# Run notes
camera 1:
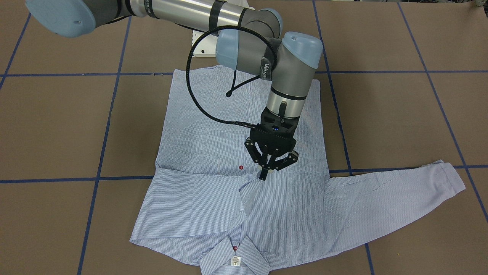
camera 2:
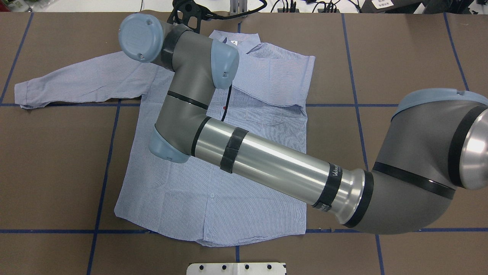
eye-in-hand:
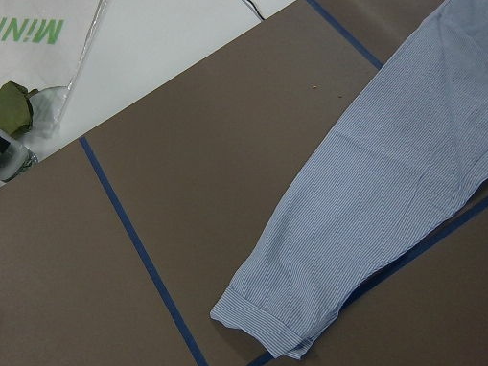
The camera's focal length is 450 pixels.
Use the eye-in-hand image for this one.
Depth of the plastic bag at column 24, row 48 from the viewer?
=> It's 89.1 cm away.
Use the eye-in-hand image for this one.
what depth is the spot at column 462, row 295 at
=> About 47.9 cm from the camera.
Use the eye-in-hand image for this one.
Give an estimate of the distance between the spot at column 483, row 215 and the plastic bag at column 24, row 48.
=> About 86.4 cm apart.
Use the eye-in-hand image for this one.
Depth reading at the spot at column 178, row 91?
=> I'd say 65.5 cm.
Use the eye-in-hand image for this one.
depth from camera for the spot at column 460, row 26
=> I'd estimate 61.2 cm.
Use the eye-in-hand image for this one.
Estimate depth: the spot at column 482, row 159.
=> The spot at column 482, row 159 sits about 53.2 cm away.
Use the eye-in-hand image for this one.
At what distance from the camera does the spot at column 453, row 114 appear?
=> Depth: 56.2 cm.
